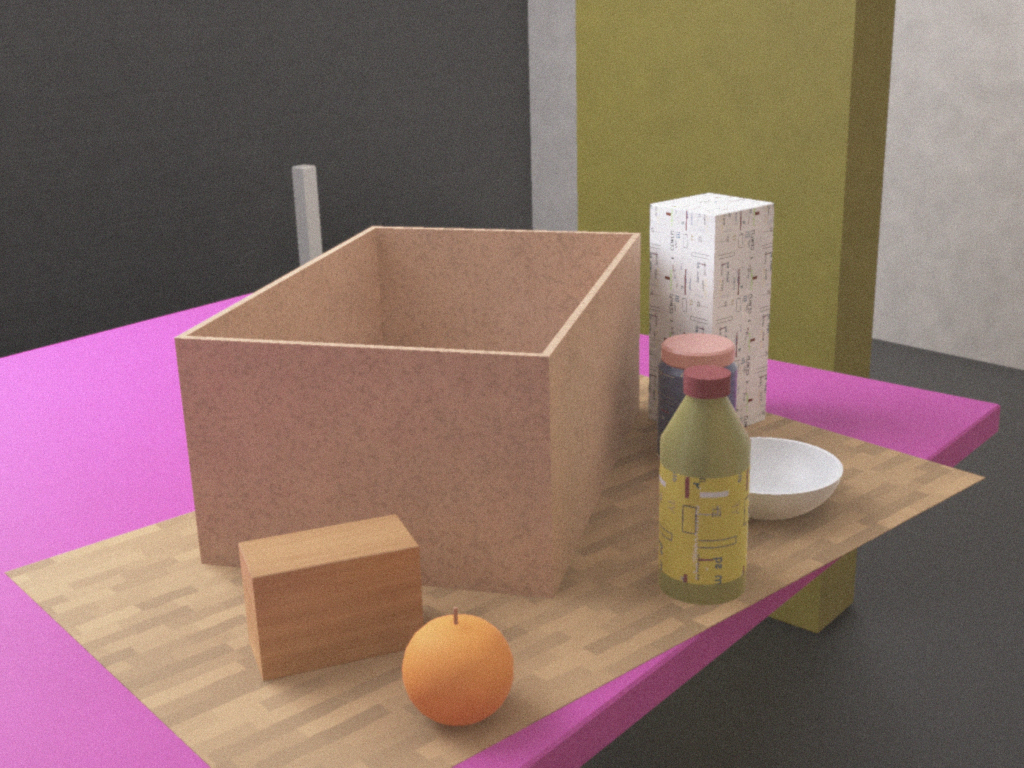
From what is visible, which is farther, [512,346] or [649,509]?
[512,346]

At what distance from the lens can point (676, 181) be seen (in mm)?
2232

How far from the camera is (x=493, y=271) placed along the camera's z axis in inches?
45.17

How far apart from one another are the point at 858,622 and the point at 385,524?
1773 millimetres

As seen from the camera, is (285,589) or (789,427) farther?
(789,427)

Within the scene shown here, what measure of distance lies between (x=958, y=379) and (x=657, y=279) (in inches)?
112.61

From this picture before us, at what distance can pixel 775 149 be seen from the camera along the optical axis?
82.11 inches

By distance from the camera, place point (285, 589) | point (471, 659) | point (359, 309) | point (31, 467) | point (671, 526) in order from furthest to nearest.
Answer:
1. point (359, 309)
2. point (31, 467)
3. point (671, 526)
4. point (285, 589)
5. point (471, 659)

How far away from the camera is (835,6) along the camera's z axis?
195.1 cm

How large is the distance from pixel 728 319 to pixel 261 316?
0.399 meters

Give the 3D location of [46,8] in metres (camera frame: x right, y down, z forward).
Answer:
(-1.372, -1.107, 3.580)

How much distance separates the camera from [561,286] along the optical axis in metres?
1.135

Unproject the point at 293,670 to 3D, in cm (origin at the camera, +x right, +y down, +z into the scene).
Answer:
(-13.2, 17.3, 73.1)

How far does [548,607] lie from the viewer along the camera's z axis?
802 millimetres

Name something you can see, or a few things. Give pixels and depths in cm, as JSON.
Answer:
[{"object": "bottle", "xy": [704, 493], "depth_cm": 77.4}, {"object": "box", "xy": [713, 285], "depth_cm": 103.2}]

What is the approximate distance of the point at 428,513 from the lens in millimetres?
816

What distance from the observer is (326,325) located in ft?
3.478

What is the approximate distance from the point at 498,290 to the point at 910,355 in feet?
9.980
